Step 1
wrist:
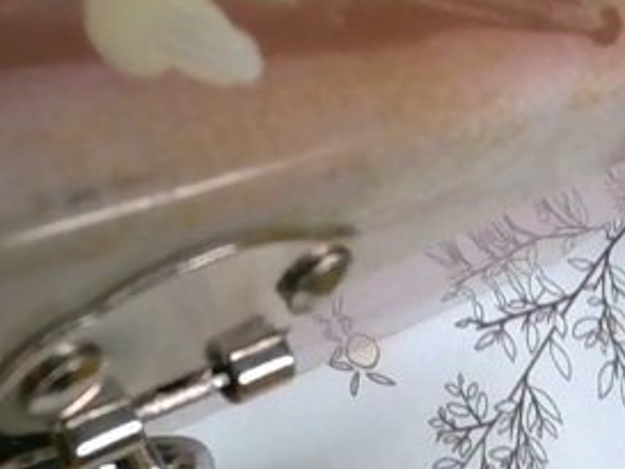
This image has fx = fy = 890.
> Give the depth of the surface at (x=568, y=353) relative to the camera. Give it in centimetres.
16
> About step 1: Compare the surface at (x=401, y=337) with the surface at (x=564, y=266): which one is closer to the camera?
surface at (x=401, y=337)
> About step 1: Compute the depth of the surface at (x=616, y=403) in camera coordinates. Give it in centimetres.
16
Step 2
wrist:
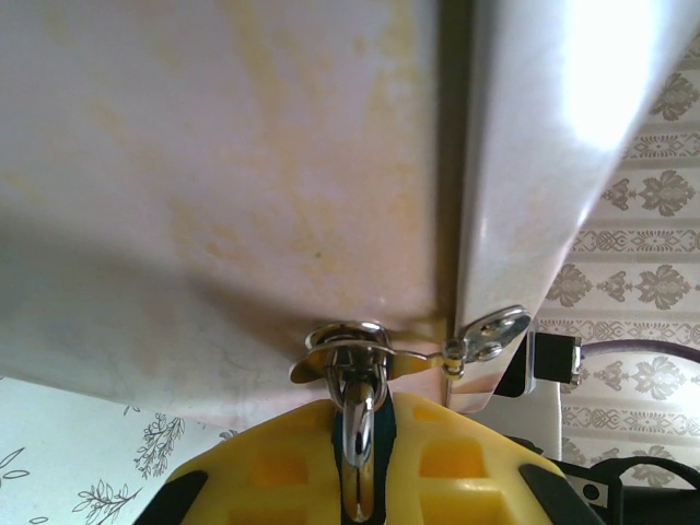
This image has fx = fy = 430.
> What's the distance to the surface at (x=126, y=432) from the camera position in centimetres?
15
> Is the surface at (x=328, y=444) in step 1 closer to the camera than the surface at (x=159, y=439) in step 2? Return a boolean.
True
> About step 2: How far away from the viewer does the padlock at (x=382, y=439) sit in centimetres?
7
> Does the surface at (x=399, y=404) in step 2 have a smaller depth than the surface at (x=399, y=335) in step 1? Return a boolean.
True
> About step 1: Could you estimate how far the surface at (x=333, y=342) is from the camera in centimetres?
14
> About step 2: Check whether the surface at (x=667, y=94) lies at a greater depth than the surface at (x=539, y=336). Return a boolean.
True
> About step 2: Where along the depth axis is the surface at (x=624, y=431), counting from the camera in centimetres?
66
